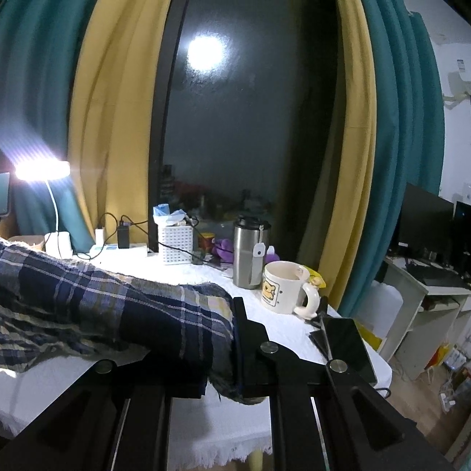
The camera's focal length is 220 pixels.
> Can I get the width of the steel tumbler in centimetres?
7.3cm
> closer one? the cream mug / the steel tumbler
The cream mug
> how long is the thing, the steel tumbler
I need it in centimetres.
17.0cm
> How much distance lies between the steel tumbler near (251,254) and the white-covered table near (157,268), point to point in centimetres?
27.6cm
